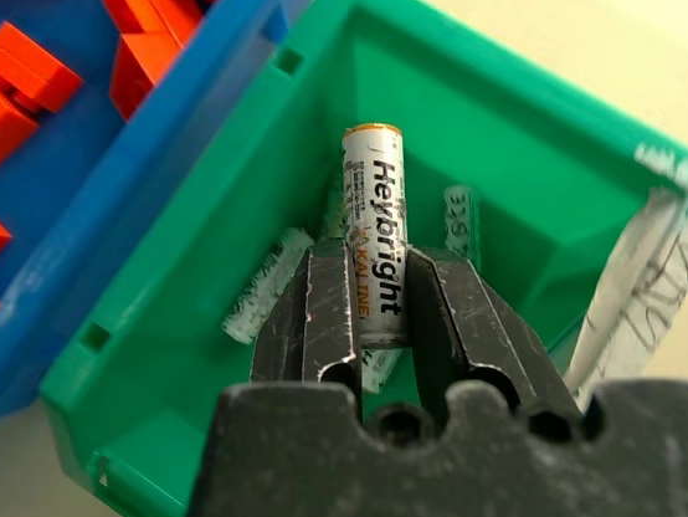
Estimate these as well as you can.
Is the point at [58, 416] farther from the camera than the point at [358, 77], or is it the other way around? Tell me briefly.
The more distant is the point at [358, 77].

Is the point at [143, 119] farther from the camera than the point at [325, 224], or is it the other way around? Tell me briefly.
The more distant is the point at [325, 224].

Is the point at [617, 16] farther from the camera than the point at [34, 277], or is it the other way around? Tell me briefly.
The more distant is the point at [617, 16].

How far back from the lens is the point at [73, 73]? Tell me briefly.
19.0 centimetres or so.

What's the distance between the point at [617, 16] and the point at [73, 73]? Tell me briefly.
That's roughly 22.1 centimetres.

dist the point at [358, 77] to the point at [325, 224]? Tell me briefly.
6.0 centimetres

